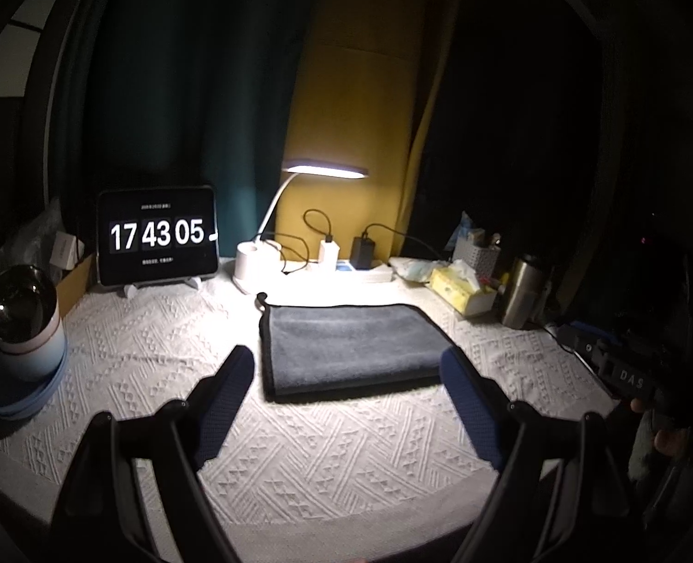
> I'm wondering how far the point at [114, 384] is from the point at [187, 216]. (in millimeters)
~351 millimeters
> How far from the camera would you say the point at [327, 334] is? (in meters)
~0.428 meters
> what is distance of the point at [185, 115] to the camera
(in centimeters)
~43.2 centimeters
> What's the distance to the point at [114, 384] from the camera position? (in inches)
~9.6 inches
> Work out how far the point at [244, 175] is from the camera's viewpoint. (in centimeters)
~52.2 centimeters
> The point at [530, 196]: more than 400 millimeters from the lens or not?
yes
